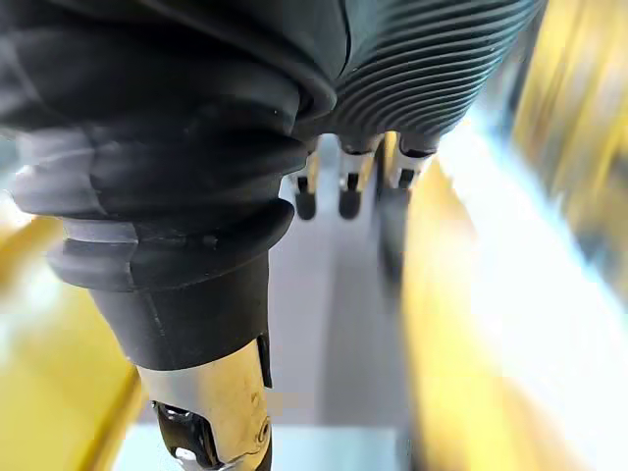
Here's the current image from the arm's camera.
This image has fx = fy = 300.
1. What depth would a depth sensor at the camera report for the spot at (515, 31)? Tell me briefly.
Depth: 7.3 centimeters.
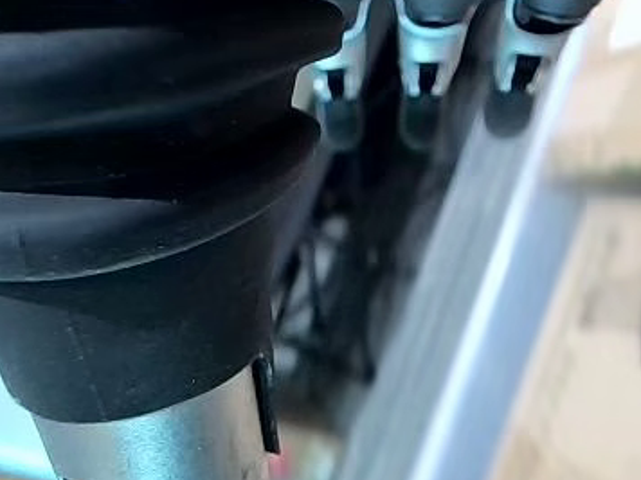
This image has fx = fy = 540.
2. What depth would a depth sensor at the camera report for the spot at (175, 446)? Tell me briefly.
Depth: 8.7 centimeters.
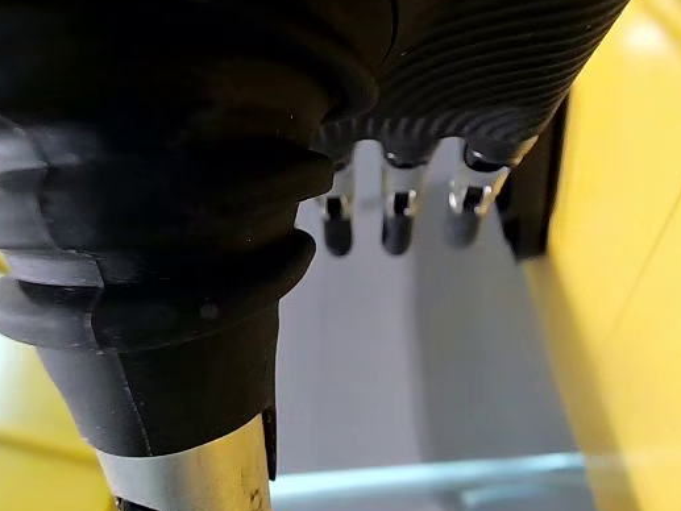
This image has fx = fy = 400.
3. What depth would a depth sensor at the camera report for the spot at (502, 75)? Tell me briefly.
Depth: 9.2 centimeters.
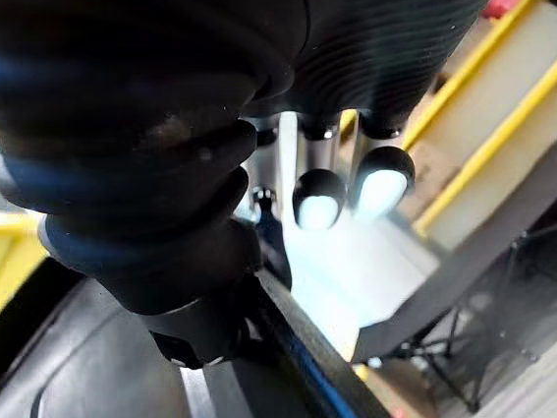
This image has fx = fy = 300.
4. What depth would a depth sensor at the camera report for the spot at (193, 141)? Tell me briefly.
Depth: 6.1 centimeters.
